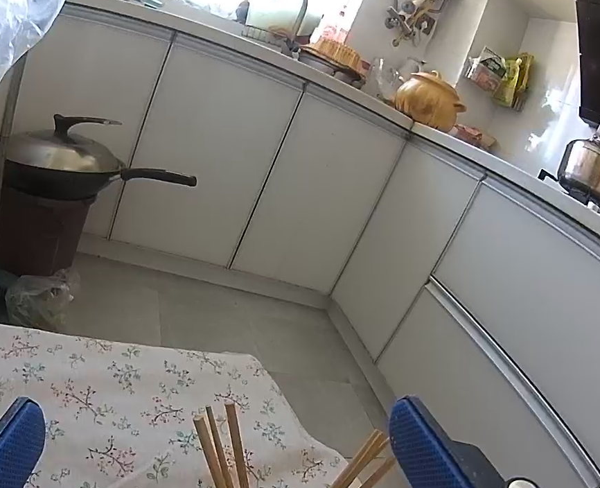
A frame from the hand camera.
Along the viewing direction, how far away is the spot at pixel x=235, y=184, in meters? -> 1.28 m, roughly.
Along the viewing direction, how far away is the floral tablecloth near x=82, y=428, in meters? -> 0.41 m, roughly.
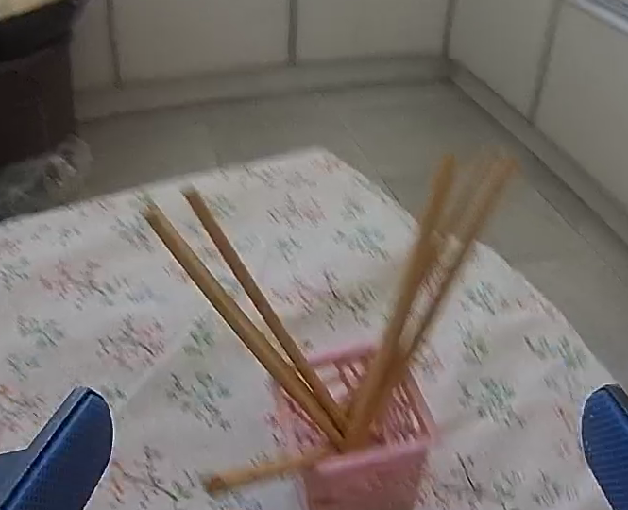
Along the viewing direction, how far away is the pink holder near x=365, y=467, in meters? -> 0.28 m, roughly.
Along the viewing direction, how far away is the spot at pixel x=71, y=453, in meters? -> 0.09 m, roughly.
